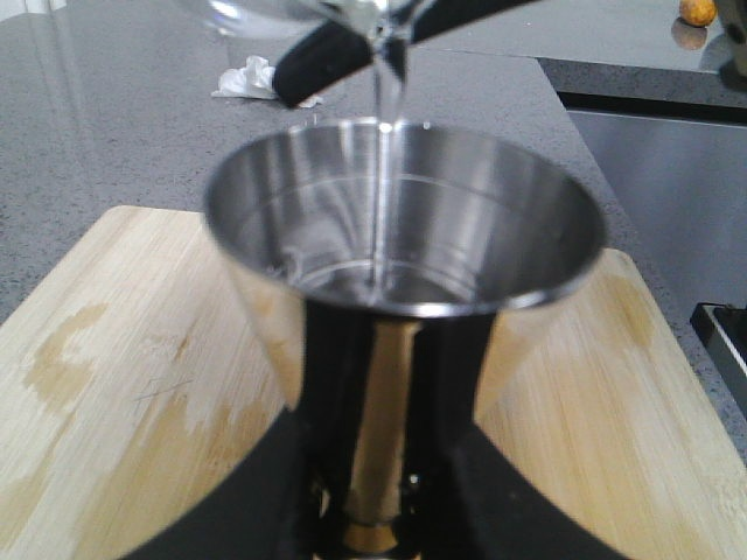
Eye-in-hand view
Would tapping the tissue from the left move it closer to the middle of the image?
Yes
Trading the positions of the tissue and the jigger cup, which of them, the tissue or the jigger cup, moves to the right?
The tissue
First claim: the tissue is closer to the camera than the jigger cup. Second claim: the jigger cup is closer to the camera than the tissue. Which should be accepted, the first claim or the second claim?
The second claim
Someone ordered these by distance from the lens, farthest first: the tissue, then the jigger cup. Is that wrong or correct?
Correct
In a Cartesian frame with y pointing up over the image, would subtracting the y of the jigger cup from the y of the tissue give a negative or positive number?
Positive
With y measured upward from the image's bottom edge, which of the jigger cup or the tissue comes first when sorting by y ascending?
The jigger cup
